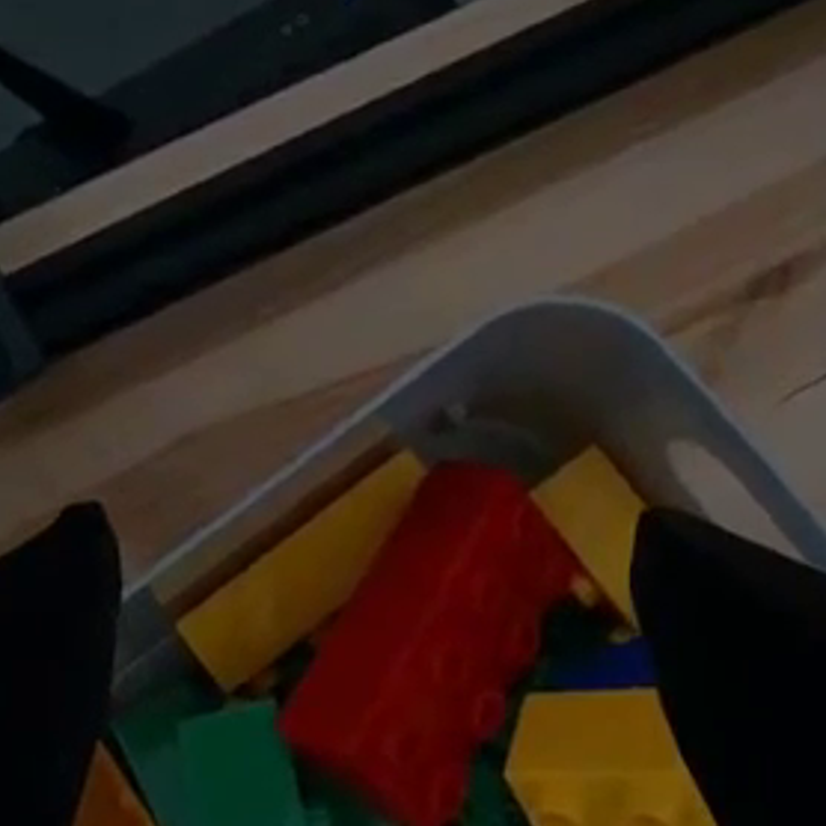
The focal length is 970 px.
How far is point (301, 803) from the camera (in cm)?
17.4
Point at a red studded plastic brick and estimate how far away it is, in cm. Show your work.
Pixel: (399, 699)
Opposite edges: (355, 789), (519, 486)
Size in the image = √((519 − 355)² + (789 − 486)²) = 345 px
Real size ≈ 6.4 cm
Depth = focal length × real size ÷ size in the image = 970 × 6.4 ÷ 345 = 18.0 cm
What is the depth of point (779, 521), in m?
0.171
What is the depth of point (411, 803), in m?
0.170
